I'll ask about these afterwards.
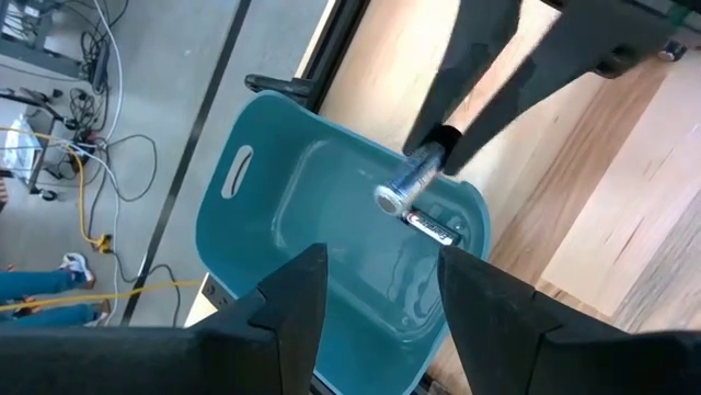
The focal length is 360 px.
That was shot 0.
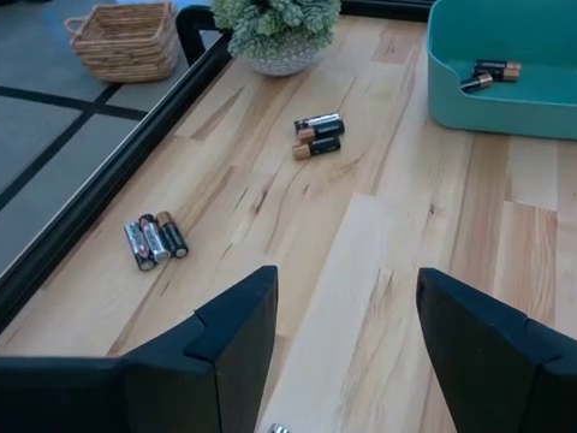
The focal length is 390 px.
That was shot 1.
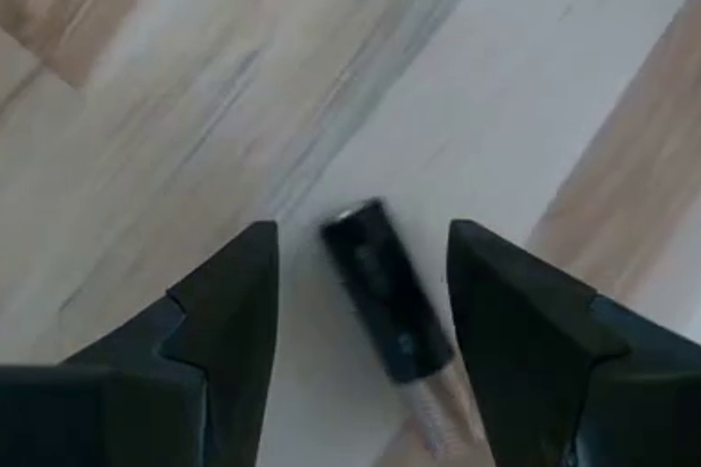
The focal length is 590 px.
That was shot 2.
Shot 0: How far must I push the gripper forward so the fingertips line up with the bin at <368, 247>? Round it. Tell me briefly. Around 17 cm to go.
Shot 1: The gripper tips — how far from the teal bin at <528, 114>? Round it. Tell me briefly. approx 33 cm
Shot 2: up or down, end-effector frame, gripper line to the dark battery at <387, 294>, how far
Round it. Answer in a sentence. I'd say 1 cm down.
